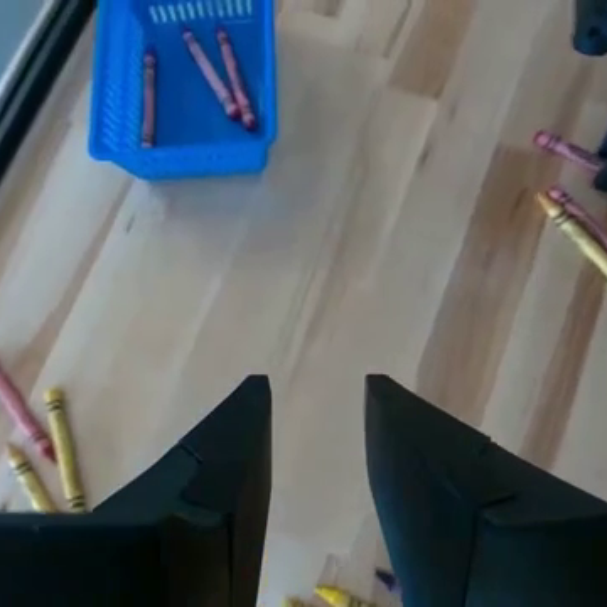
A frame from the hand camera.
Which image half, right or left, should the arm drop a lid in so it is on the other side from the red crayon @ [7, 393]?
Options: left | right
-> right
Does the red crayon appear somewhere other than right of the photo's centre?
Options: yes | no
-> yes
